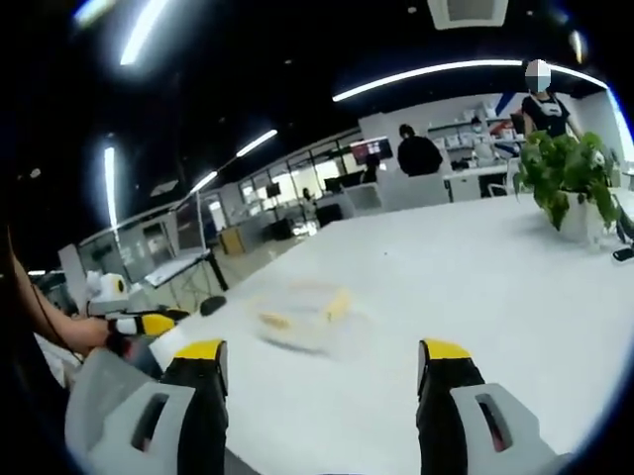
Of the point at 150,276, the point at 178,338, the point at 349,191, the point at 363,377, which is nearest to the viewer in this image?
the point at 363,377

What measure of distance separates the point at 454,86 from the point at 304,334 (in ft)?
19.135

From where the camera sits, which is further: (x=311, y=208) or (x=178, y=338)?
(x=311, y=208)

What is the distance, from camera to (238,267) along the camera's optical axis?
386.0cm

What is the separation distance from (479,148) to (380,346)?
432.2 cm

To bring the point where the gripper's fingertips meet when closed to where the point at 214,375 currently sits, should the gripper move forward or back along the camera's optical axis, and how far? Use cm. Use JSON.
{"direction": "back", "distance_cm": 6.2}

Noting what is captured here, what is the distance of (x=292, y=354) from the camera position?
0.316 meters

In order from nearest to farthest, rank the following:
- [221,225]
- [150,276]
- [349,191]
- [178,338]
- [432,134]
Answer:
[178,338] → [150,276] → [349,191] → [432,134] → [221,225]

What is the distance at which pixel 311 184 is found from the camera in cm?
549.9

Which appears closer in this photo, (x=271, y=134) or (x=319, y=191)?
(x=271, y=134)

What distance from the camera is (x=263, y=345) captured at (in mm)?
356

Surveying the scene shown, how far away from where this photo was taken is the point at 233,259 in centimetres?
453.8

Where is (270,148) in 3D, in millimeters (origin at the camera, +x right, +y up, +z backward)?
(-1381, 2646, -5339)

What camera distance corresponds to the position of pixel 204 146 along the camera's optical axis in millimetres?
3783

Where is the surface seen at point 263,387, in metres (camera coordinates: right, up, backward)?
(-0.086, -0.218, -0.254)

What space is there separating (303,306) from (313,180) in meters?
5.325

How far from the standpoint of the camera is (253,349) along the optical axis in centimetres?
34.8

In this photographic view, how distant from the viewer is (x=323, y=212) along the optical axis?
4.684 m

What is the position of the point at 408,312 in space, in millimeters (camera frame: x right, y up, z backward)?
(156, -122, -333)

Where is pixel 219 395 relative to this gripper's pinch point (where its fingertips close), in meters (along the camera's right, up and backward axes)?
(-0.052, -0.006, 0.067)

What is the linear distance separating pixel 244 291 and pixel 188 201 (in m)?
0.463

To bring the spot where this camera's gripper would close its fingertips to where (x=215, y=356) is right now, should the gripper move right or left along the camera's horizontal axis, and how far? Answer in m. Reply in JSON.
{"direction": "left", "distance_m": 0.060}

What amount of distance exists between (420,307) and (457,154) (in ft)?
16.952

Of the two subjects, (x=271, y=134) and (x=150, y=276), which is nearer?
(x=150, y=276)

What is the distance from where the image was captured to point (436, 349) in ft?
0.281

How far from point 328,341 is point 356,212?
2.223 meters

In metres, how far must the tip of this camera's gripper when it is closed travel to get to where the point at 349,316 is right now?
0.270
